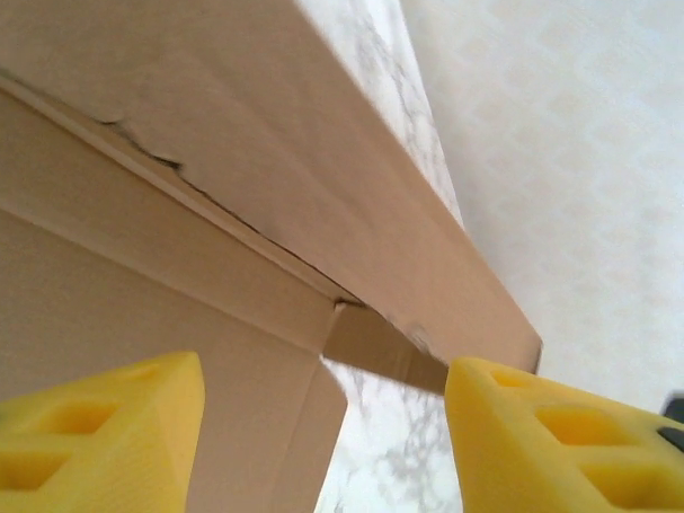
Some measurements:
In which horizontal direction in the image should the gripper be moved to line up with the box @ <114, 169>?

Left.

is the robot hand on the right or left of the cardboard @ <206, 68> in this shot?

Right.

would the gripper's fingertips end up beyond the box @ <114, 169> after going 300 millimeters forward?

Yes.

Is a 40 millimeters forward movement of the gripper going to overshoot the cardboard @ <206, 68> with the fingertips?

Yes.

